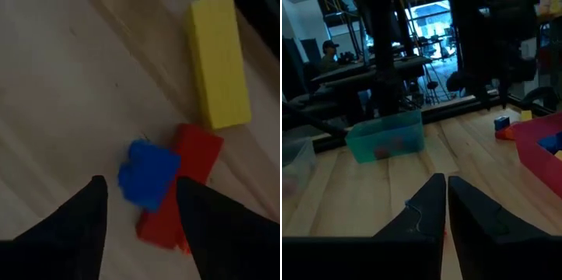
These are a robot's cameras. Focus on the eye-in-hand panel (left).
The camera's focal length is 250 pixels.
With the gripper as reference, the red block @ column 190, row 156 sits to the right.
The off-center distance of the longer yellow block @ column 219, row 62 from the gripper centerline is 2 inches to the right.
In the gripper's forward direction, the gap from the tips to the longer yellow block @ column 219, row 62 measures 2 inches.
